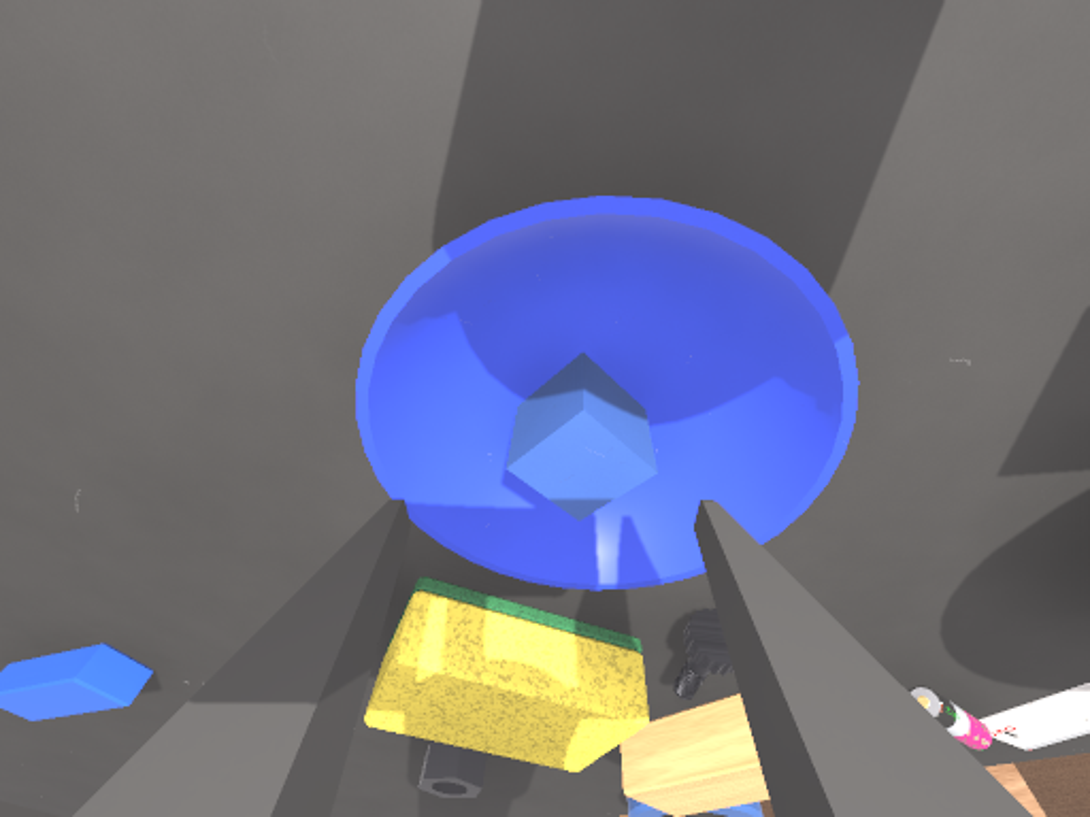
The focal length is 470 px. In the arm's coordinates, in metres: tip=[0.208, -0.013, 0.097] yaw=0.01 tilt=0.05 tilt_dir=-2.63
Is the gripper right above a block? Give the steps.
Block: pixel (582, 439)
Where the gripper would land: (555, 452)
Error right in the image ≈ 0.007 m
Error up in the image ≈ 0.005 m
Image right, in the arm's axes = (cos(yaw), sin(yaw)) = (cos(0.01), sin(0.01)) = (1.000, 0.010)
Image up, in the arm's axes = (-sin(yaw), cos(yaw)) = (-0.010, 1.000)
Move = error right · image right + error up · image up = 0.007 · (1.000, 0.010) + 0.005 · (-0.010, 1.000) = (0.007, 0.005) m
New position = tip + move = (0.208, -0.013) + (0.007, 0.005) = (0.215, -0.008) m
Length of the move = √(0.007² + 0.005²) = 0.009 m
Lined up (within 0.02 m)? 0.009 < 0.02, so yes
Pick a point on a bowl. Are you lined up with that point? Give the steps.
Bowl: pixel (661, 332)
Where the gripper would land: (555, 452)
Error right in the image ≈ 0.027 m
Error up in the image ≈ 0.020 m
Image right, in the arm's axes = (cos(yaw), sin(yaw)) = (cos(0.01), sin(0.01)) = (1.000, 0.010)
Image up, in the arm's axes = (-sin(yaw), cos(yaw)) = (-0.010, 1.000)
Move = error right · image right + error up · image up = 0.027 · (1.000, 0.010) + 0.020 · (-0.010, 1.000) = (0.027, 0.020) m
New position = tip + move = (0.208, -0.013) + (0.027, 0.020) = (0.235, 0.007) m
Length of the move = √(0.027² + 0.020²) = 0.034 m
Lined up (within 0.02 m)? 0.034 ≥ 0.02, so no
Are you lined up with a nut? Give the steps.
Nut: pixel (452, 771)
Where the gripper would land: (555, 452)
Error right in the image ≈ -0.065 m
Error up in the image ≈ -0.281 m
Image right, in the arm's axes = (cos(yaw), sin(yaw)) = (cos(0.01), sin(0.01)) = (1.000, 0.010)
Image up, in the arm's axes = (-sin(yaw), cos(yaw)) = (-0.010, 1.000)
Move = error right · image right + error up · image up = -0.065 · (1.000, 0.010) + (-0.281) · (-0.010, 1.000) = (-0.062, -0.282) m
New position = tip + move = (0.208, -0.013) + (-0.062, -0.282) = (0.146, -0.295) m
Length of the move = √((-0.062)² + (-0.282)²) = 0.289 m
Lined up (within 0.02 m)? 0.289 ≥ 0.02, so no
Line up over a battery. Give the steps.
Battery: pixel (954, 718)
Where the gripper would land: (555, 452)
Error right in the image ≈ 0.190 m
Error up in the image ≈ -0.177 m
Image right, in the arm's axes = (cos(yaw), sin(yaw)) = (cos(0.01), sin(0.01)) = (1.000, 0.010)
Image up, in the arm's axes = (-sin(yaw), cos(yaw)) = (-0.010, 1.000)
Move = error right · image right + error up · image up = 0.190 · (1.000, 0.010) + (-0.177) · (-0.010, 1.000) = (0.192, -0.175) m
New position = tip + move = (0.208, -0.013) + (0.192, -0.175) = (0.400, -0.188) m
Length of the move = √(0.192² + (-0.175)²) = 0.260 m
Lined up already (within 0.02 m)? 0.260 ≥ 0.02, so no
